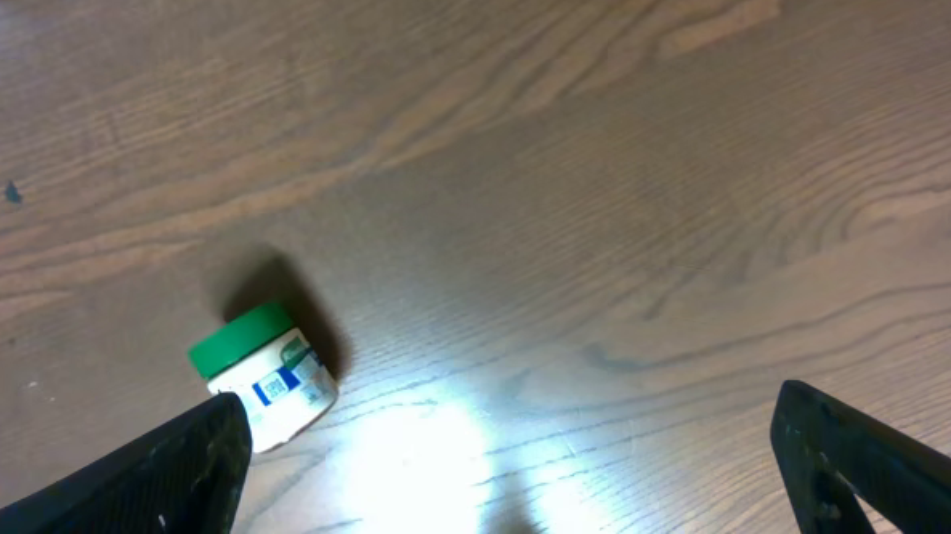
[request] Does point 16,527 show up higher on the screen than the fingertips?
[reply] no
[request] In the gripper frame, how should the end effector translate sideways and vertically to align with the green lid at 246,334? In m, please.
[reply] 0.164 meters to the left and 0.119 meters down
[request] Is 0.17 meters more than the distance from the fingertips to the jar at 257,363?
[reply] no
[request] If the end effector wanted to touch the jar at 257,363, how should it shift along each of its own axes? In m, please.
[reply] 0.152 meters to the left, 0.130 meters down and 0.189 meters forward
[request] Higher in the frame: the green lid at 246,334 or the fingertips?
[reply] the green lid at 246,334
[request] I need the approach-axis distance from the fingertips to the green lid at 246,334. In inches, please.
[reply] 8.0 inches
